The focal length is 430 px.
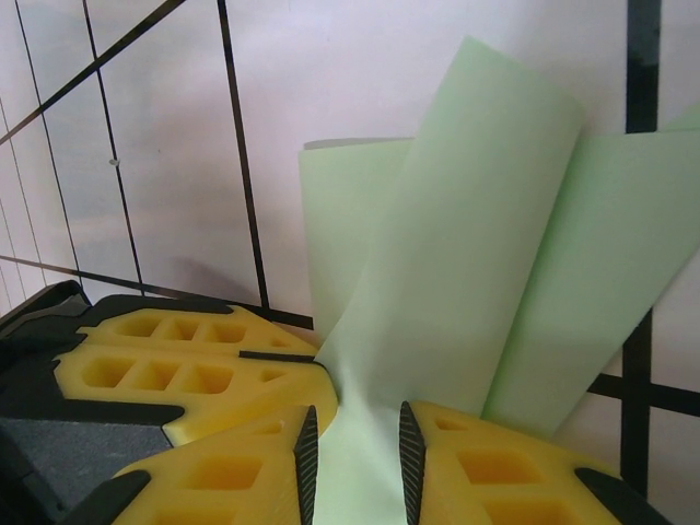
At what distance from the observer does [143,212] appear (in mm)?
185

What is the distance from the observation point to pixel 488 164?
0.235 feet

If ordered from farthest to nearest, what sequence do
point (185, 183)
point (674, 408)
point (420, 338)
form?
1. point (185, 183)
2. point (420, 338)
3. point (674, 408)

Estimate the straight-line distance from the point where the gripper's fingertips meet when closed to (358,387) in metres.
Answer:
0.012

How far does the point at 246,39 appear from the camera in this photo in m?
0.116

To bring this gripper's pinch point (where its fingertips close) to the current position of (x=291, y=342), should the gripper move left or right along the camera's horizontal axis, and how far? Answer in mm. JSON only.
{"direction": "left", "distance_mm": 18}

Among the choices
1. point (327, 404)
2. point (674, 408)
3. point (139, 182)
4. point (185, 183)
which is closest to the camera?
point (674, 408)

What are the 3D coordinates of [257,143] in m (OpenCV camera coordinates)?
(-0.026, -0.035, 0.122)

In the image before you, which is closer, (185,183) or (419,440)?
(419,440)

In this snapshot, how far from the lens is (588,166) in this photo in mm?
67

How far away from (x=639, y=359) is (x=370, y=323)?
0.162 feet

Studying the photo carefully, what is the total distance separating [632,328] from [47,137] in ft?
1.012

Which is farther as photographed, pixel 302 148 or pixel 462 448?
pixel 302 148

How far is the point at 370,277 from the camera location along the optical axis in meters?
0.092

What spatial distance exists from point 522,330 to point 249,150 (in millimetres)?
89

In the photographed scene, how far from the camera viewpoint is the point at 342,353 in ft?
0.342

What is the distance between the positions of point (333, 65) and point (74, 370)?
91 mm

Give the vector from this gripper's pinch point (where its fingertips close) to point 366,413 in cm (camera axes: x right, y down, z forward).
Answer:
(0.2, 0.1, 1.1)

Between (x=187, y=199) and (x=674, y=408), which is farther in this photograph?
(x=187, y=199)

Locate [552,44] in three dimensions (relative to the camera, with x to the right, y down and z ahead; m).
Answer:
(0.032, -0.035, 0.067)

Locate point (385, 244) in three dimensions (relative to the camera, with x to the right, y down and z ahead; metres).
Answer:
(0.007, -0.005, 0.087)

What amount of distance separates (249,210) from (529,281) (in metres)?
0.085

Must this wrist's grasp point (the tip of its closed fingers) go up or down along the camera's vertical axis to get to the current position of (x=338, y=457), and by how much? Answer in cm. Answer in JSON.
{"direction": "down", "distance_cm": 2.0}

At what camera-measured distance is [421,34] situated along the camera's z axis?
0.082 metres

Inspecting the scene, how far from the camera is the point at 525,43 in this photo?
7.0 cm

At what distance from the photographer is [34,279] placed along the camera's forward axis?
1.216 ft

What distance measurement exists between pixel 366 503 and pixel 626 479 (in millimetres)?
65
